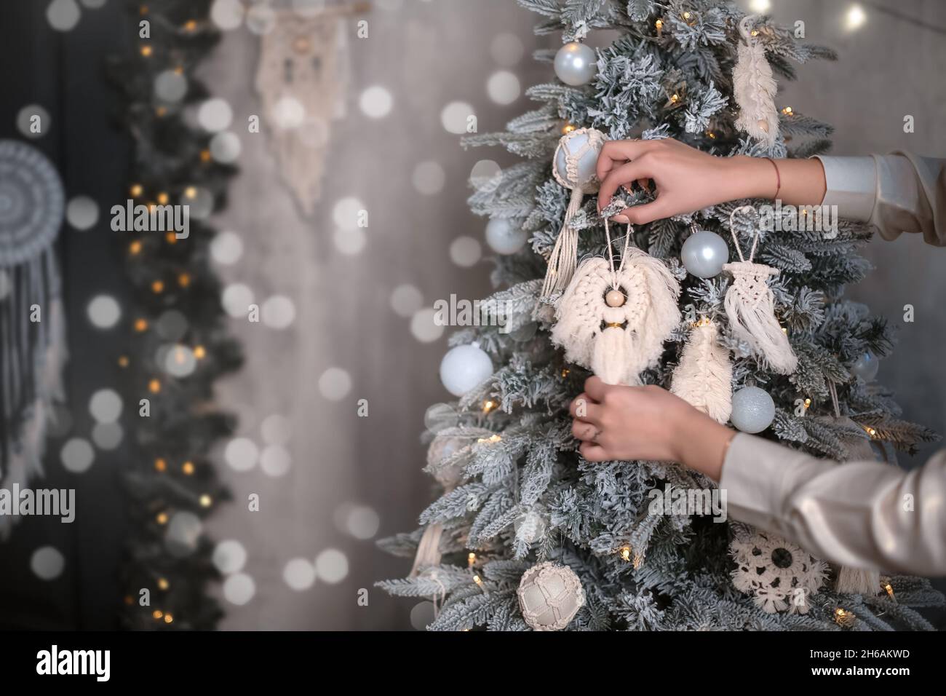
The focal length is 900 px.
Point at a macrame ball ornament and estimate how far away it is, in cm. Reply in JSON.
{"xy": [580, 183], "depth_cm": 101.8}
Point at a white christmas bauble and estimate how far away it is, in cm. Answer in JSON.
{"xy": [549, 597], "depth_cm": 101.7}
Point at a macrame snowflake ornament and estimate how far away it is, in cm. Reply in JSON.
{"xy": [776, 573], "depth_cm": 102.5}
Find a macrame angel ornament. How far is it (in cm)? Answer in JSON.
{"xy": [618, 314], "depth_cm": 96.5}
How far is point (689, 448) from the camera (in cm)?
88.1
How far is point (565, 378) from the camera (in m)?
1.091
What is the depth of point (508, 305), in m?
1.080
